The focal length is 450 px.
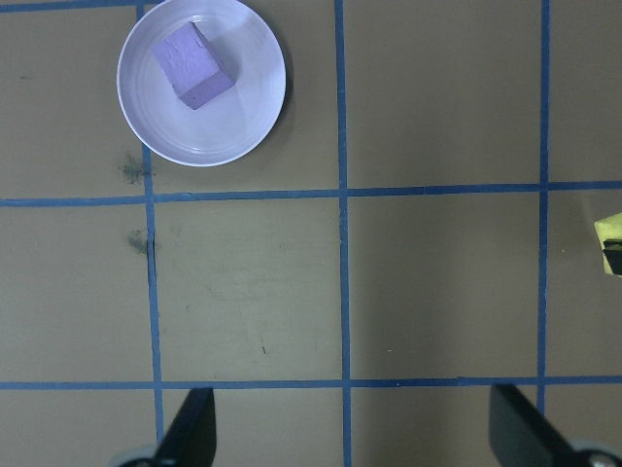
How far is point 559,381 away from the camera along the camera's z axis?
55.4 centimetres

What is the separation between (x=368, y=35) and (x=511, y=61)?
0.173 meters

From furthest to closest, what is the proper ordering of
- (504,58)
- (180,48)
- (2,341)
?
(2,341) → (504,58) → (180,48)

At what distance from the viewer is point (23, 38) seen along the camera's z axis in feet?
1.819

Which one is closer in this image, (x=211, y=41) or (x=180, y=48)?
(x=180, y=48)

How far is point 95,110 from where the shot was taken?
557mm

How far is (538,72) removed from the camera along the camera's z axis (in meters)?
0.533

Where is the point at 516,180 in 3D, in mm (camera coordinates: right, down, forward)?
(241, -61, 541)

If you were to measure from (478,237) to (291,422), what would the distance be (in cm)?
33.0

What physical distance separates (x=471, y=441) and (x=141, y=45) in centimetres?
63.1

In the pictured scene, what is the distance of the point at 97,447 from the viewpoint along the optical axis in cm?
58.3

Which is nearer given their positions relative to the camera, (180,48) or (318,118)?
(180,48)

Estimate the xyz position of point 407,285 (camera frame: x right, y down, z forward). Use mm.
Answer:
(112, 67, 555)

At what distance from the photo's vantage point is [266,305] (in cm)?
56.3

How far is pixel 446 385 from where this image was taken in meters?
0.560

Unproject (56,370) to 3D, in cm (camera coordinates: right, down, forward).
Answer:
(-33.6, 18.0, 57.9)

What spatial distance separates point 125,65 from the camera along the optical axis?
53.0 centimetres

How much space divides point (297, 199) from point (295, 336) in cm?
17.0

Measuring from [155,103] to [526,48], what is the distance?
17.66 inches

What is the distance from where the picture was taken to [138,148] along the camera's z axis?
0.557 meters

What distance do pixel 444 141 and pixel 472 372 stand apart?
0.939ft

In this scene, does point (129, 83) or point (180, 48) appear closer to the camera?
point (180, 48)

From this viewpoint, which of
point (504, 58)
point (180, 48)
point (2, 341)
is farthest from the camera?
point (2, 341)
